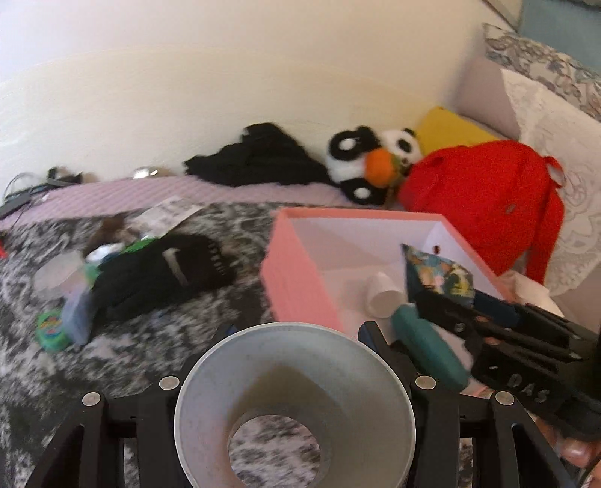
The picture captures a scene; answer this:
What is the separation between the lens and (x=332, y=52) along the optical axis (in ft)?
1.801

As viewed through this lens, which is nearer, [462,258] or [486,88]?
[462,258]

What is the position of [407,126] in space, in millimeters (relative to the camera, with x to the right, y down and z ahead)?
(399, -441, 784)

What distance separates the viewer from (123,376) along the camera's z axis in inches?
9.25

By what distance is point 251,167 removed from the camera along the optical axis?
0.637 meters

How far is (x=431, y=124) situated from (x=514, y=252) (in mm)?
528

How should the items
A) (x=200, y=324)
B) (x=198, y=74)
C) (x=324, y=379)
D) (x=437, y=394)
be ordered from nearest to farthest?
(x=437, y=394) → (x=324, y=379) → (x=200, y=324) → (x=198, y=74)

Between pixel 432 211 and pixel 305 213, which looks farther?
pixel 432 211

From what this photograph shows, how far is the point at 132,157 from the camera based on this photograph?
22.58 inches

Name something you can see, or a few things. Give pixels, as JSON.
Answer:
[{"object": "white paper cup", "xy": [297, 383]}]

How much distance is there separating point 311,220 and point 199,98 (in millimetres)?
480

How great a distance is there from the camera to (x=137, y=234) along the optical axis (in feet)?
1.329

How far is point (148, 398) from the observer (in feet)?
0.202

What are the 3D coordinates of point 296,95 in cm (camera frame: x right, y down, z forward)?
(0.0, -42.5, 61.9)

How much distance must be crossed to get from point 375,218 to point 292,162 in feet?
1.182

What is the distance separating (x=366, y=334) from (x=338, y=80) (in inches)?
29.06

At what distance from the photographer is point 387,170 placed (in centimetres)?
61.3

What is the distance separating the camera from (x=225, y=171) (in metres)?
0.615
